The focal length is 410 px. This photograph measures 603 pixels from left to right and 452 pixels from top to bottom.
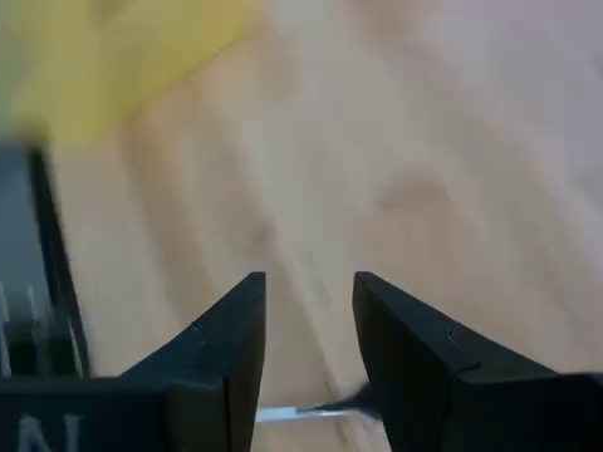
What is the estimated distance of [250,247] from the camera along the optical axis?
0.23 metres

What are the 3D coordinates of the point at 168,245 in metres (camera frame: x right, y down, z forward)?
(-0.081, 0.012, 0.246)

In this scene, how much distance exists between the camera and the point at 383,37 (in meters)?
0.23

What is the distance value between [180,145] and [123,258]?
81 mm

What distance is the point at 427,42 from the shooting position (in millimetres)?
226

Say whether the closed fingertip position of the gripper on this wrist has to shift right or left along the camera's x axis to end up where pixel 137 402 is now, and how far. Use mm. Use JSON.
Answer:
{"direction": "left", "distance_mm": 19}

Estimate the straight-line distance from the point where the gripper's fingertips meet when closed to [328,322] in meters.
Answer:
0.10

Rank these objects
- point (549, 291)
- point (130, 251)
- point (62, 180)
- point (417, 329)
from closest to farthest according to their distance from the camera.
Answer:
1. point (417, 329)
2. point (549, 291)
3. point (130, 251)
4. point (62, 180)

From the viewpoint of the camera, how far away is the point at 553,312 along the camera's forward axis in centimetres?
18.1

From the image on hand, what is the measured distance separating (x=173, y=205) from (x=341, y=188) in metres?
0.10

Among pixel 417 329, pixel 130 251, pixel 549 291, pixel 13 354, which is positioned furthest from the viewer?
pixel 130 251

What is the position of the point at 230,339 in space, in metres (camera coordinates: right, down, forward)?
(-0.012, 0.019, 0.067)

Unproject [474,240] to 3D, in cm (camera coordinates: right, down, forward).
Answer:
(8.1, 0.7, 19.7)

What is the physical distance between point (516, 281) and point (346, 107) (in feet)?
0.41

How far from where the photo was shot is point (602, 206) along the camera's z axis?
0.606 ft

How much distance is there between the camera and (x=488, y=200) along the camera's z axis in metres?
0.20

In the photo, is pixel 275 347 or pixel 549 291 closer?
pixel 549 291

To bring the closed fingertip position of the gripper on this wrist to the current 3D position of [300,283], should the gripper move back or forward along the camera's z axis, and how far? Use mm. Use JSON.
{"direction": "forward", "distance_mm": 107}

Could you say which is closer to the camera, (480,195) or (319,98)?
(480,195)

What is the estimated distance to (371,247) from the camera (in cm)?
21.0

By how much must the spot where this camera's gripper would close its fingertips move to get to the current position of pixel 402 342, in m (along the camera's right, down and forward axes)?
(0.014, 0.004, -0.030)

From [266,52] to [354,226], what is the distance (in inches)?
5.03

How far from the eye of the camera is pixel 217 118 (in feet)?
0.84

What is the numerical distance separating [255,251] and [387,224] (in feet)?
0.24

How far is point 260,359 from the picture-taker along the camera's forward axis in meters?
0.09

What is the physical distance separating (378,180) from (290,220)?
0.05m

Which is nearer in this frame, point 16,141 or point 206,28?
point 206,28
